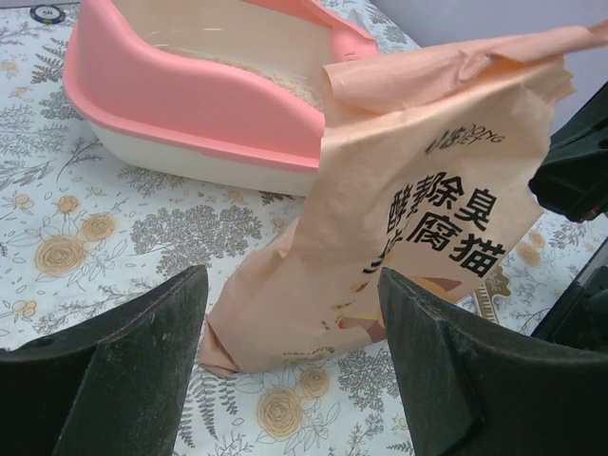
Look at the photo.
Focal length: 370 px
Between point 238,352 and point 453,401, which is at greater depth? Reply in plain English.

Point 238,352 is deeper.

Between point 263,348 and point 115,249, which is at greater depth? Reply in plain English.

Point 115,249 is deeper.

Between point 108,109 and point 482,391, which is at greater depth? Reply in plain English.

Point 108,109 is deeper.

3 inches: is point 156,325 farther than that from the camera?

yes

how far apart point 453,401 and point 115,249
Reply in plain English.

~13.3 inches

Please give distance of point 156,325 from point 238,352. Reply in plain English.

Looks like 8.1 inches.

